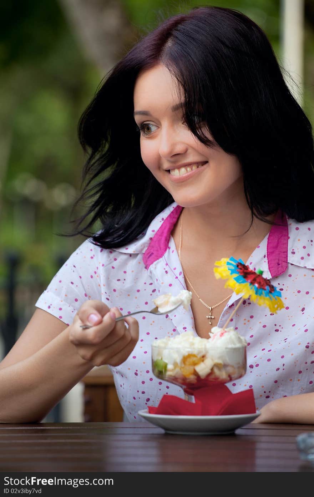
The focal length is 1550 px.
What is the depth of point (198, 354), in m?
1.805
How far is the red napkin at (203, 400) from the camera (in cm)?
184.6
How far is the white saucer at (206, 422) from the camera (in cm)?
182.0
